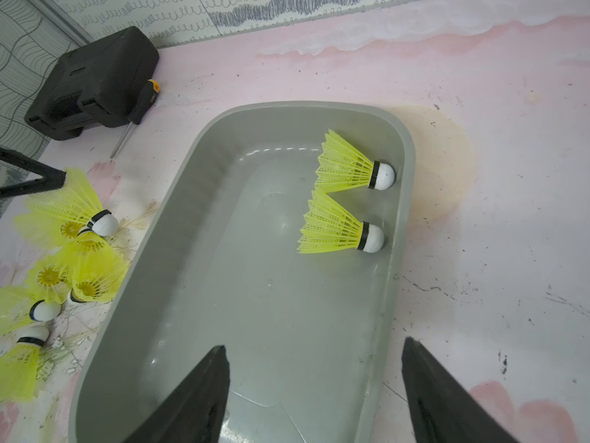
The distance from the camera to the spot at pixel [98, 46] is 52.8 cm.
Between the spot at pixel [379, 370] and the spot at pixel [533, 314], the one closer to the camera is the spot at pixel [379, 370].
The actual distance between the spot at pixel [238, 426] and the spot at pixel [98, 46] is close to 68.1 cm.
